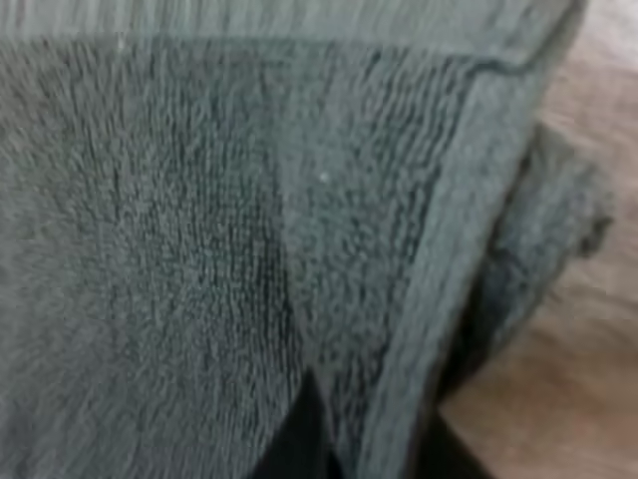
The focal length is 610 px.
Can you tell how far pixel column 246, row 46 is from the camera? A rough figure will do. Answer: 15cm
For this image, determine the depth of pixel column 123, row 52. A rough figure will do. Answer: 17cm
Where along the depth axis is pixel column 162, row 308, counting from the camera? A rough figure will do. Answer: 18cm
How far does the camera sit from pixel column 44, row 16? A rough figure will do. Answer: 17cm
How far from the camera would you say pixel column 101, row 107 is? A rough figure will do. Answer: 18cm
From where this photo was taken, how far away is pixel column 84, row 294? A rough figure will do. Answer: 19cm
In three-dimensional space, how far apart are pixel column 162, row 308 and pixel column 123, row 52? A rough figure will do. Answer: 7cm
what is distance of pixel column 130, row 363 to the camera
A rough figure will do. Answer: 19cm
